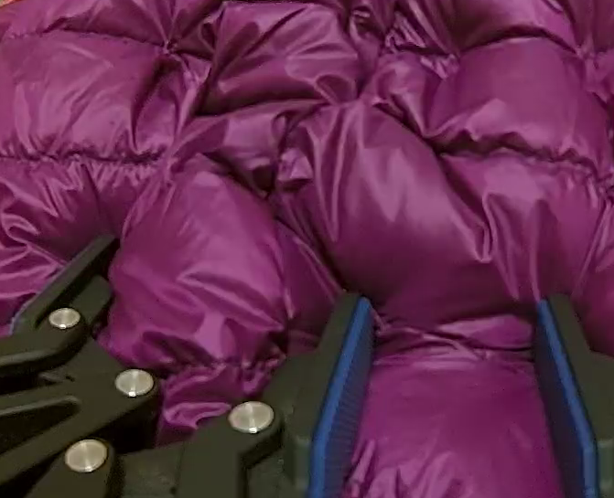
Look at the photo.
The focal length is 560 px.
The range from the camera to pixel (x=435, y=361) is 111 mm.
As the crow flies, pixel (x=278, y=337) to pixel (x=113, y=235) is 64 mm.
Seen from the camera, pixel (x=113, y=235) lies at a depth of 150 mm.
